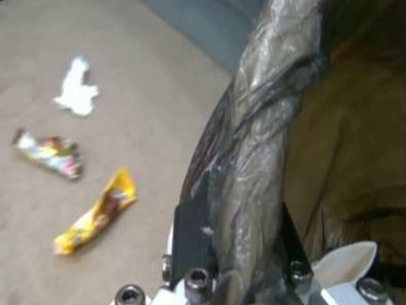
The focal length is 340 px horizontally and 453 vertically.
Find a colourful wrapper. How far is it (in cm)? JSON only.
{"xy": [50, 151], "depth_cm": 82.9}
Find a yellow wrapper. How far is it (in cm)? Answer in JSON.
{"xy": [97, 213], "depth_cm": 70.1}
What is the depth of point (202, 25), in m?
1.074
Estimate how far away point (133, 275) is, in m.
0.645
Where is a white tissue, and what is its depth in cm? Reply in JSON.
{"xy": [76, 88], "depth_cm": 98.6}
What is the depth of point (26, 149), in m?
0.833
